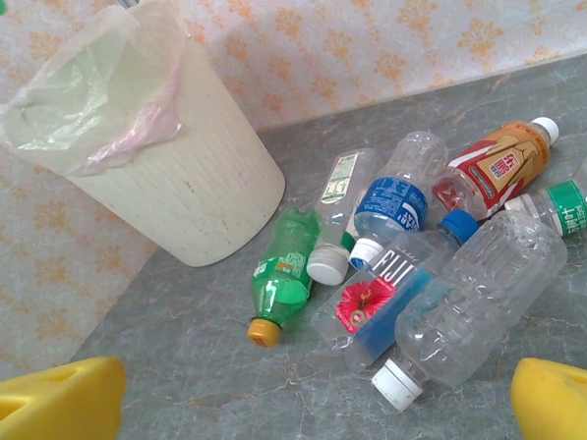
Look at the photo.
1. If grasping right here misses the orange bottle @ (497, 161), should the retry be further to the left or right in the camera view?
right
2. Suppose the camera were aimed squarely at the loose green bottle @ (283, 271). Which way, right or left, should it pan to center the blue-labelled bottle @ (393, 201)?
right
3. To drag a selection box from the center of the loose green bottle @ (283, 271) to the center of the orange bottle @ (497, 161) in top-origin pixel coordinates, would the y displacement be positive or negative?
negative
4. After the Fiji bottle @ (379, 295) and the orange bottle @ (497, 161) trade places, the orange bottle @ (497, 161) ends up on which side of where it started in the image, left or right?
left
5. If you number the objects in this photo along a horizontal line so that the loose green bottle @ (283, 271) gets a smaller number than the blue-labelled bottle @ (393, 201), do you start counting from the left or right?
left
